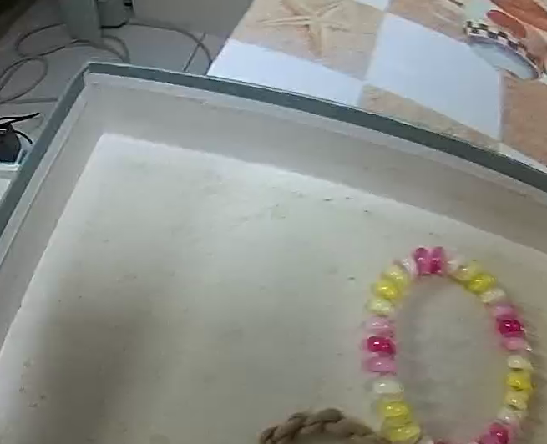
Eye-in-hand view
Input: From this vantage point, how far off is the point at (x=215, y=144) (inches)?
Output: ~7.5 in
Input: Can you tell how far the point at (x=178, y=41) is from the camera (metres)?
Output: ~1.056 m
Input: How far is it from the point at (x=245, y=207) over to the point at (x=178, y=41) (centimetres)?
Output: ~97.3 cm
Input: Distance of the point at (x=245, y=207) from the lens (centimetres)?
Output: ~18.3 cm
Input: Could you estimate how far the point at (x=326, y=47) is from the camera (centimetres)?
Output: ~23.7 cm
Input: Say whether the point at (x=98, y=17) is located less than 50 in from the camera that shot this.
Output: yes
